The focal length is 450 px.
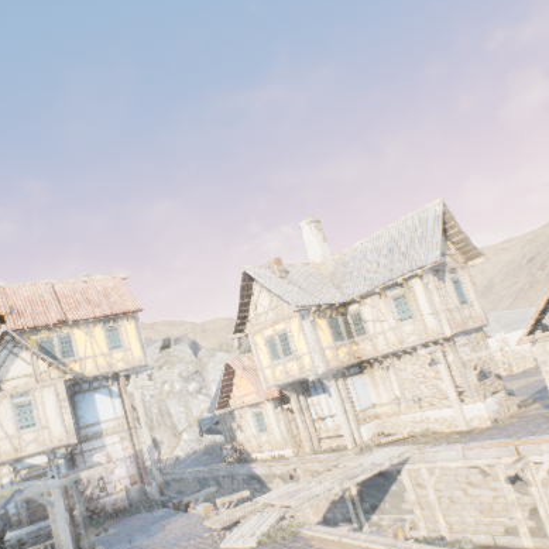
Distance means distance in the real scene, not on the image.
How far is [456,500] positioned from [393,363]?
704 cm

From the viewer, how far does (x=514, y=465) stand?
13978 millimetres

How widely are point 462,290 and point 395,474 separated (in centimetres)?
909

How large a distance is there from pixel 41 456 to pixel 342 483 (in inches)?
538

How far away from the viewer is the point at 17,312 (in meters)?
21.3

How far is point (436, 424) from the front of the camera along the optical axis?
2051 centimetres

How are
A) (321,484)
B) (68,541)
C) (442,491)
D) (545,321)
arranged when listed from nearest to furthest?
(68,541) → (321,484) → (442,491) → (545,321)

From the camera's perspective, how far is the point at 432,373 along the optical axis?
20.9 metres

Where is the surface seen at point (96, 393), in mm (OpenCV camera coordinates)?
(-9278, 6238, 21983)

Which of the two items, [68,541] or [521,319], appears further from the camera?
[521,319]

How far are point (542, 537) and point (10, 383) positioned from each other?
21.7m

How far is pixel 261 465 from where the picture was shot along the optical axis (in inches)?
919

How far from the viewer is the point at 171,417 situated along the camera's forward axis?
180ft

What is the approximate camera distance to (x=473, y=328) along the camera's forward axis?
69.8 feet

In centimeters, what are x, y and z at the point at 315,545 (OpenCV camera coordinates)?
(98, 657, 1029)

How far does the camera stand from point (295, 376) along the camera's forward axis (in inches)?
848

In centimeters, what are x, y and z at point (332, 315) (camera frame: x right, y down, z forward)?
(270, 216, 2235)

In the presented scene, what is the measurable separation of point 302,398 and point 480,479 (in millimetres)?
9618

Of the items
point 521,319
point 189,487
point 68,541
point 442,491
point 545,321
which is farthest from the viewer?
point 521,319

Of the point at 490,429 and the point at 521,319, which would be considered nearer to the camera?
the point at 490,429

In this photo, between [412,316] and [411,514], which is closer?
[411,514]

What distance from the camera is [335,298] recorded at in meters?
22.7

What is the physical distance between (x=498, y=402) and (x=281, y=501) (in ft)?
37.3
